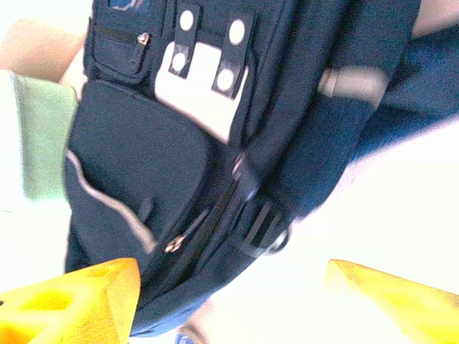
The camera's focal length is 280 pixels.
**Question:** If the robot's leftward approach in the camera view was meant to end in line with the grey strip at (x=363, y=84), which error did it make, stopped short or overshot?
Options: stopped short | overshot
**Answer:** overshot

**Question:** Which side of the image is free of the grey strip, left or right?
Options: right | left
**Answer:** left

